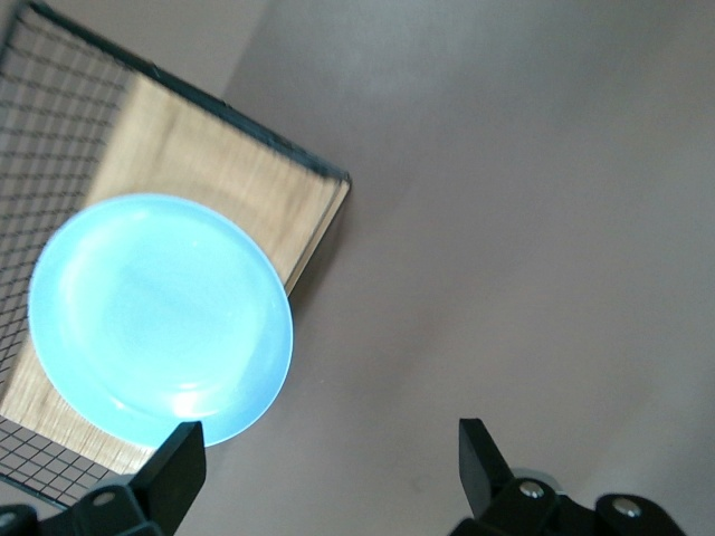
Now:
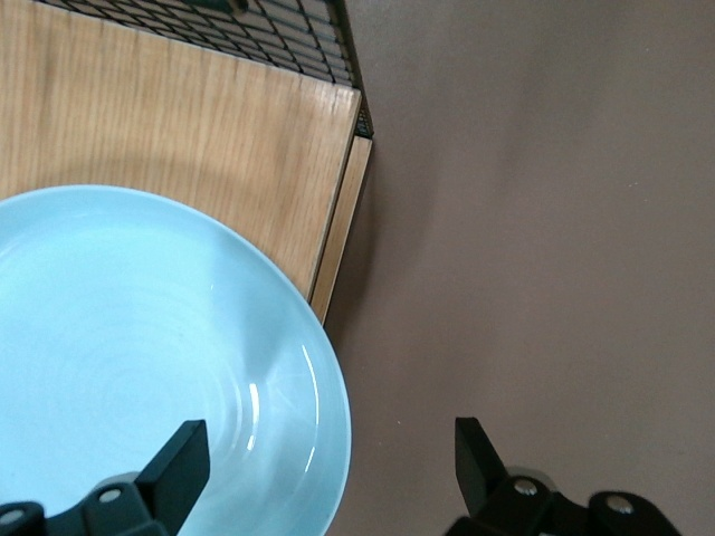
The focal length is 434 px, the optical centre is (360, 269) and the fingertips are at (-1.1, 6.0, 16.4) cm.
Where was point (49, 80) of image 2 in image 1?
[169, 131]
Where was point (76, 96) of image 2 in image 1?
[182, 143]
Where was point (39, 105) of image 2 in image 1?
[159, 142]
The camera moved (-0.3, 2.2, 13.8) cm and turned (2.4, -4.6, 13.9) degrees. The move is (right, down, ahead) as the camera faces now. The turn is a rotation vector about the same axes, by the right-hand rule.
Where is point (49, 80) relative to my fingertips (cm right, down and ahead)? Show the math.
Match in image 1: (169, 131)
Lens distortion: small
With the camera's turn undone = (169, 131) rotated by (-2.4, 4.6, -13.9) degrees = (187, 198)
Disparity in x = 187 - 49 = 138 px
Pixels from centre = 187 - 360 = -173 px
Depth = (focal length * move right - pixels from centre * move ahead) / disparity = (434 * (-0.3) - (-173) * 13.8) / 138 = (-130.2 - (-2387.4)) / 138 = 2257.2 / 138 = 16.4 cm
Right of the camera: about -11.9 cm
Down from the camera: about -7.2 cm
From the fingertips = (right, down, depth) - fingertips = (-11.9, -7.2, 16.4) - (-1.1, 6.0, 16.4) = (-10.8, -13.2, 0.0) cm
Between the fingers? no
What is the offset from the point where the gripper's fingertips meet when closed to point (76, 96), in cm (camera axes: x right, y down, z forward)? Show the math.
Match in image 1: (182, 143)
Lens distortion: small
With the camera's turn undone = (182, 143) rotated by (-2.4, 4.6, -13.9) degrees = (201, 206)
Disparity in x = 201 - 76 = 125 px
Pixels from centre = 201 - 360 = -159 px
Depth = (focal length * move right - pixels from centre * move ahead) / disparity = (434 * (-0.3) - (-159) * 13.8) / 125 = (-130.2 - (-2194.2)) / 125 = 2064 / 125 = 16.5 cm
Right of the camera: about -10.9 cm
Down from the camera: about -6.7 cm
From the fingertips = (right, down, depth) - fingertips = (-10.9, -6.7, 16.5) - (-1.1, 6.0, 16.4) = (-9.8, -12.7, 0.1) cm
Between the fingers? no
